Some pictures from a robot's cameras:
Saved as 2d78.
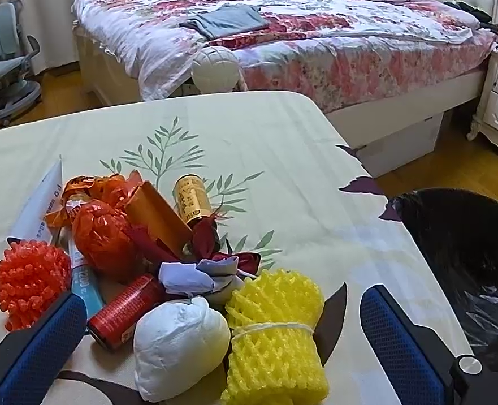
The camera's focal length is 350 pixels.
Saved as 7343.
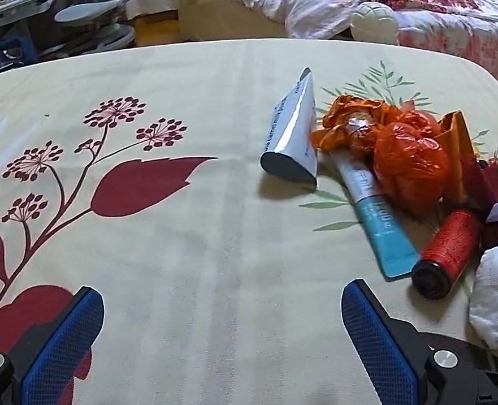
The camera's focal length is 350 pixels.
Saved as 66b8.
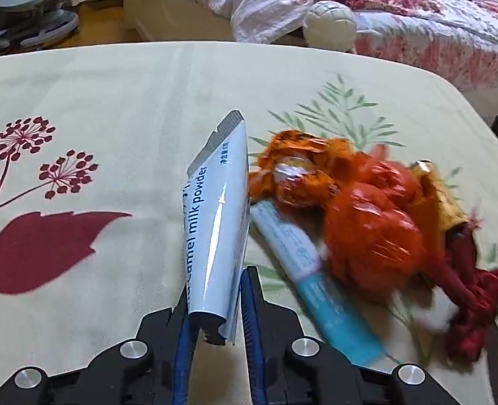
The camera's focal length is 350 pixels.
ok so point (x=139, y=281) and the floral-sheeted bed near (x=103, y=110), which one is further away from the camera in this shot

The floral-sheeted bed near (x=103, y=110).

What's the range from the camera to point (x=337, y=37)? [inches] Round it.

Approx. 20 inches.

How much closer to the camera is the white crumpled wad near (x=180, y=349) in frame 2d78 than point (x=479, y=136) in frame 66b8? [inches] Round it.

6 inches.

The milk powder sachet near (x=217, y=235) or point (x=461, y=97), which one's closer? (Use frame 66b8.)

The milk powder sachet near (x=217, y=235).

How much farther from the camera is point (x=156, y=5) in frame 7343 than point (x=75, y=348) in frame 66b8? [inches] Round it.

90 inches.

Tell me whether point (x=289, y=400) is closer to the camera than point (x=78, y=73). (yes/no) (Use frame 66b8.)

Yes.

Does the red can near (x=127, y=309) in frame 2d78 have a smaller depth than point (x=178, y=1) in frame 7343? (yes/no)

Yes.

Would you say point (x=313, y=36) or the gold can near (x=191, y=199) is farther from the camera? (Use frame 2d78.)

Point (x=313, y=36).

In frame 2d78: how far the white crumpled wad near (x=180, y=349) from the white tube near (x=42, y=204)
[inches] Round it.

Approx. 7 inches.

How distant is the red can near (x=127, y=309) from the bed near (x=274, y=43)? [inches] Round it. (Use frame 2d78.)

Approx. 28 inches.

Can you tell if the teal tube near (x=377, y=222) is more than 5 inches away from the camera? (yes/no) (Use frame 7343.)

Yes.

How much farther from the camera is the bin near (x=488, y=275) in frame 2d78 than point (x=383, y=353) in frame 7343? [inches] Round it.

13 inches.

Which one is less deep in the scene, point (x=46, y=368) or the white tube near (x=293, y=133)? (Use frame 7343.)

Point (x=46, y=368).

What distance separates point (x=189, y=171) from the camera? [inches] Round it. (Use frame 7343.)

Approx. 9 inches.

